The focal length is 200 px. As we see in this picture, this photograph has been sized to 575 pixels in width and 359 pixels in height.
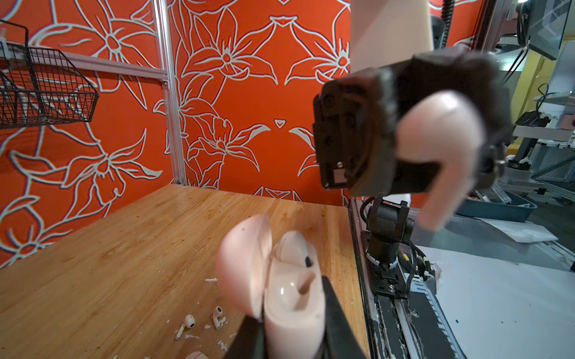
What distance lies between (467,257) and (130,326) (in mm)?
723

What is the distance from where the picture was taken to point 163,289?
379 millimetres

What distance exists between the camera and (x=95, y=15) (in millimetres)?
528

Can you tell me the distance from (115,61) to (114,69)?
0.116ft

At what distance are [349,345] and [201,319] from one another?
14.20 inches

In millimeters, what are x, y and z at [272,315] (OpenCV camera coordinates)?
(-6, 43, 65)

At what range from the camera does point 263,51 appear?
69.9 centimetres

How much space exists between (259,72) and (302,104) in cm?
18.7

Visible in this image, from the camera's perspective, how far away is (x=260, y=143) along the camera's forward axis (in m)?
0.799

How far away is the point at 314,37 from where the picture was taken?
65.8cm

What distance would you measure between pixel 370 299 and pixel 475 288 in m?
0.234

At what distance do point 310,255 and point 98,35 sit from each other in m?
0.793

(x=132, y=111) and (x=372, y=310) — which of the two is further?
(x=132, y=111)

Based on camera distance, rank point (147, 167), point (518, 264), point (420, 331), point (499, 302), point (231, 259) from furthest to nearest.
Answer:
1. point (147, 167)
2. point (518, 264)
3. point (499, 302)
4. point (420, 331)
5. point (231, 259)

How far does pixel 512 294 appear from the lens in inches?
16.03

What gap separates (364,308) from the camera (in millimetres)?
371

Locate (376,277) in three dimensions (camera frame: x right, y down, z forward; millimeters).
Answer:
(180, 205, 425)

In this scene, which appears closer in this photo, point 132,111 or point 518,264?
point 518,264

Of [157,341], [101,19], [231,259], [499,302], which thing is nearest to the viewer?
[231,259]

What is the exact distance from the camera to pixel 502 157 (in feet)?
0.246

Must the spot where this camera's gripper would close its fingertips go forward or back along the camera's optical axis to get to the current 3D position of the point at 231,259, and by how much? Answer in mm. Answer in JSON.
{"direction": "back", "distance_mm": 20}

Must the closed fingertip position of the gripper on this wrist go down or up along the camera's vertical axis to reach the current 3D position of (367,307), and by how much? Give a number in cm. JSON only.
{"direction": "down", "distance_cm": 18.0}

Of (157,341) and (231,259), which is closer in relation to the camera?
(231,259)

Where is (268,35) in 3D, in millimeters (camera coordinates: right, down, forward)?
(-76, -438, 683)

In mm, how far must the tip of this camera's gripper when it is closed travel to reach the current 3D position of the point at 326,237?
476

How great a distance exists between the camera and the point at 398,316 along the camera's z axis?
357 millimetres

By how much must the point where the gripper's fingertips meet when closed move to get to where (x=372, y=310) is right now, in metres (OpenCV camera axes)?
(0.147, 0.182, 0.269)
